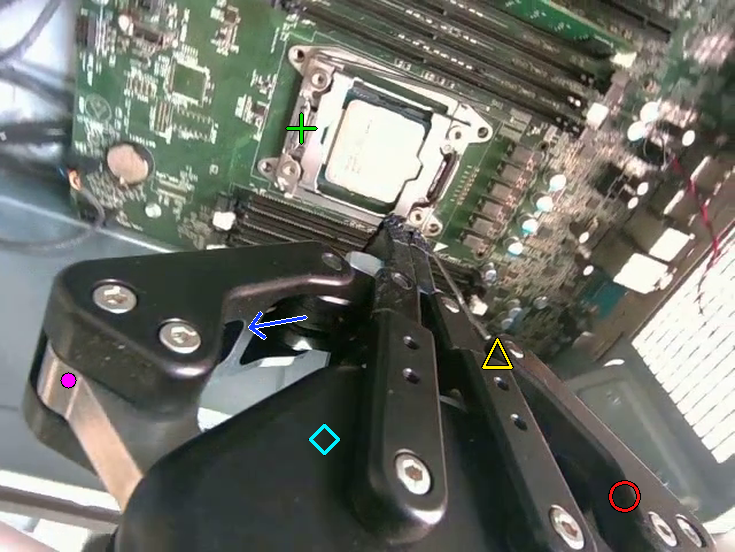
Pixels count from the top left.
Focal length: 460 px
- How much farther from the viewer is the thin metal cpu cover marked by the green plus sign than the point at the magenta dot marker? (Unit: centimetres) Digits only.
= 15
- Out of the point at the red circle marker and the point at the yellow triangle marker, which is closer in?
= point at the red circle marker
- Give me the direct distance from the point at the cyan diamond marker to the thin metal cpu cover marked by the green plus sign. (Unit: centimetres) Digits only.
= 18
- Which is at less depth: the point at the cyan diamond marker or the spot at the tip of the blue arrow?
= point at the cyan diamond marker
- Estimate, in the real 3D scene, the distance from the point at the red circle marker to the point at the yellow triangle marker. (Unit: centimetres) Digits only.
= 4
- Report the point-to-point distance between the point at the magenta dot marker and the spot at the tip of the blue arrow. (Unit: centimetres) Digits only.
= 3
